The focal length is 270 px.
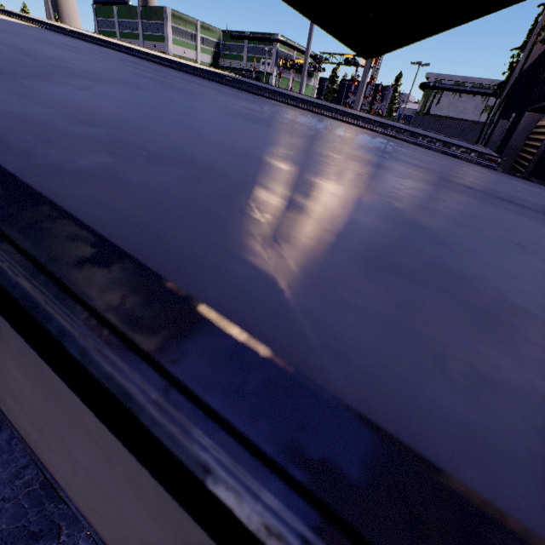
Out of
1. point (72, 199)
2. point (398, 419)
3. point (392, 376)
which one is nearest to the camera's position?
point (398, 419)

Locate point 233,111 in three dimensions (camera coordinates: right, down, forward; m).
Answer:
(-0.20, -0.81, 1.38)

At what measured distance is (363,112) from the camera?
6.66m

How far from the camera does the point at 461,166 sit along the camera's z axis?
1747 millimetres

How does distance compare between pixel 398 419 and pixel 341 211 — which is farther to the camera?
pixel 341 211

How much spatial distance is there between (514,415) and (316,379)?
0.57 feet

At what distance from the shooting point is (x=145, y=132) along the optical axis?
2.26 feet

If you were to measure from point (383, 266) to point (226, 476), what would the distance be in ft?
1.04

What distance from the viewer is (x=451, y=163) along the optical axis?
5.82 ft

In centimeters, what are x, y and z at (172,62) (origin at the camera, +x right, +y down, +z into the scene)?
(-218, -457, 594)

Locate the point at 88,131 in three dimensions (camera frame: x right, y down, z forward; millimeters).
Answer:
(-399, -305, 590)

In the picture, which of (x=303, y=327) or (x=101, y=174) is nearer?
(x=303, y=327)

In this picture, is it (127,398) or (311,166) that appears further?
(311,166)

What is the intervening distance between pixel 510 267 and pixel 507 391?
36 centimetres

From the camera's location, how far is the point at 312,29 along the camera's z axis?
13500mm

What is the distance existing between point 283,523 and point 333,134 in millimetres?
1692

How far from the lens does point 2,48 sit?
1.34 meters

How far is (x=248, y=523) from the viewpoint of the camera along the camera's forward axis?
0.20m

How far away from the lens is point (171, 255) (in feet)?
1.00

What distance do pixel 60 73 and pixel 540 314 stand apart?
1.70 metres

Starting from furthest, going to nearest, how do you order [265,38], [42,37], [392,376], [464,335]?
[265,38], [42,37], [464,335], [392,376]

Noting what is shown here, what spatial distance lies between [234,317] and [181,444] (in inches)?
4.5

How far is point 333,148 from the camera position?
1157 mm
